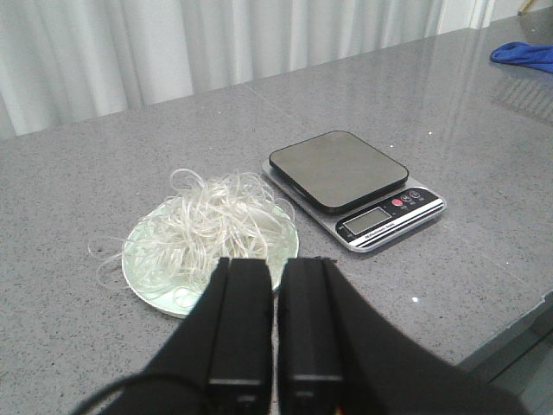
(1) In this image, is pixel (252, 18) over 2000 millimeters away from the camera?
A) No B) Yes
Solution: A
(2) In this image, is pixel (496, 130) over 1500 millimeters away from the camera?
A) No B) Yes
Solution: A
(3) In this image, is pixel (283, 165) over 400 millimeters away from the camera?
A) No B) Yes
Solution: B
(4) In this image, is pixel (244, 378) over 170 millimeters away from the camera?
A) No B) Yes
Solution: A
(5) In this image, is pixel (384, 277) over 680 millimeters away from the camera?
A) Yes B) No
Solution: B
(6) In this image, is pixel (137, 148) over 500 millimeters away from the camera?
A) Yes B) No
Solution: A
